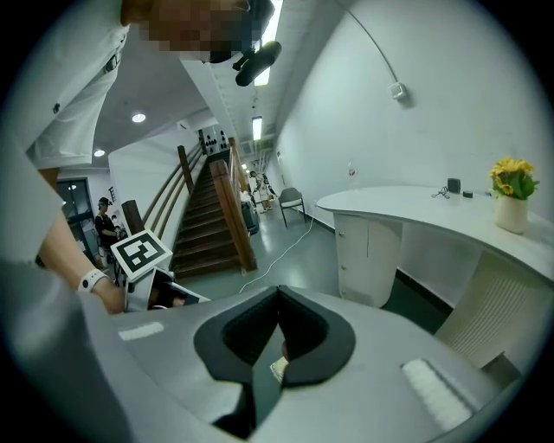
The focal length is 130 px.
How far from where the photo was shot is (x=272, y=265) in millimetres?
1588

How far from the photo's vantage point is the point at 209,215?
7.746ft

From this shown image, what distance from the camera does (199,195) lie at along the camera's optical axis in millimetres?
2964

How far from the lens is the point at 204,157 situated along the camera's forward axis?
15.448 feet

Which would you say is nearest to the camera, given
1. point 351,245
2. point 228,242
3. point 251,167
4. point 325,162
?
point 351,245

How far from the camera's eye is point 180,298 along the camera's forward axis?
0.430 ft

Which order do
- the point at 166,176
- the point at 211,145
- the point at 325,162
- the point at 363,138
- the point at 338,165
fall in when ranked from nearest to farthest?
the point at 363,138 < the point at 338,165 < the point at 325,162 < the point at 166,176 < the point at 211,145

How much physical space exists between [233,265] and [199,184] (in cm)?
283.6

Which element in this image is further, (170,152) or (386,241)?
(170,152)

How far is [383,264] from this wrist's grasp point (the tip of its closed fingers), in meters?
0.748

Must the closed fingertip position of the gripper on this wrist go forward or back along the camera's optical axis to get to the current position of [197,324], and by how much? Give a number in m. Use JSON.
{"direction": "back", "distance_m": 0.057}

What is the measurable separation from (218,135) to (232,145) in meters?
4.889

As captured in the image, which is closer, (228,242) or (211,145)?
(228,242)

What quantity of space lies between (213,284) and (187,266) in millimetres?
615

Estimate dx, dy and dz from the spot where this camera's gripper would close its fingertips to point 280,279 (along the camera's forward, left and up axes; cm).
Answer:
(120.8, -4.8, -55.6)

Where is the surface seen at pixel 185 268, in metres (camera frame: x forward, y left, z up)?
(1.652, 1.351, -0.702)

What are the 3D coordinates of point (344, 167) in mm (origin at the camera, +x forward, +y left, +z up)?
(1268, -723, 582)

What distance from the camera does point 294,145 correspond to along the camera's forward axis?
2.447 metres

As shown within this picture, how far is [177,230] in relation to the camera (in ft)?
7.014

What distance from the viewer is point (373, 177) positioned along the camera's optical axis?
91.8 cm

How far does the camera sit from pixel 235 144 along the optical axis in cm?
301.7

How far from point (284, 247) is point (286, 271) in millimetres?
587

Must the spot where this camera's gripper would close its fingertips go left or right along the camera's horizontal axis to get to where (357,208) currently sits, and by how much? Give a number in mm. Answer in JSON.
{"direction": "right", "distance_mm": 339}

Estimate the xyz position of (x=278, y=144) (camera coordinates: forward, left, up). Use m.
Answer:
(3.669, -0.039, 2.332)

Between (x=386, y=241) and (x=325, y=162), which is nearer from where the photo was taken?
(x=386, y=241)

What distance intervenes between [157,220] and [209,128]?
700.8 cm

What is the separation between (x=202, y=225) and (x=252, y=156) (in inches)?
144.76
